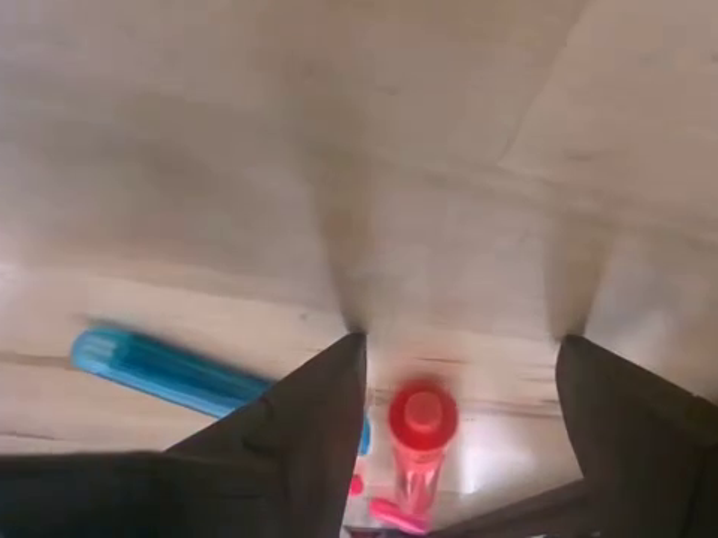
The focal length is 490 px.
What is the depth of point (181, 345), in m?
0.11
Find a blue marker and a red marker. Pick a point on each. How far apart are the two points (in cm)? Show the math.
Blue marker: at (169, 371), depth ≈ 11.4 cm
Red marker: at (421, 447), depth ≈ 12.2 cm
Difference across the image ≈ 6.3 cm
Depth difference = 12.2 − 11.4 = 0.8 cm
Straight-line distance = √(difference across the image² + depth difference²) = √(6.3² + 0.8²) = 6.4 cm
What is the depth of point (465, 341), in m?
0.10
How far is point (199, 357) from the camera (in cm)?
11.9
